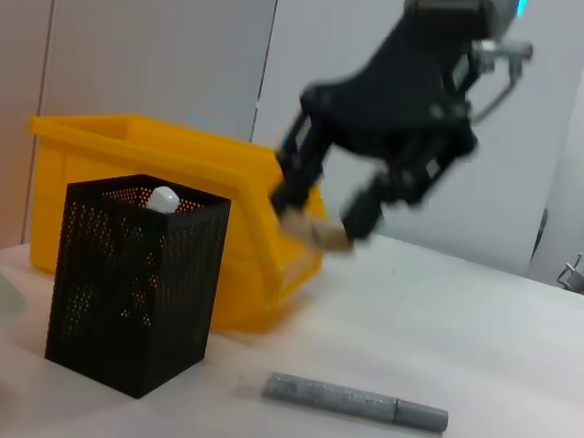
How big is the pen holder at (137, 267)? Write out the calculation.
True size ≈ 13.7 cm
Opposite edges: (118, 390), (151, 178)
Size in pixels = √((151 - 118)² + (390 - 178)²) = 215 px
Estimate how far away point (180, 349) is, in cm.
42.2
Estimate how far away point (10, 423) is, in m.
0.35
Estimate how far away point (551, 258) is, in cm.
263.8
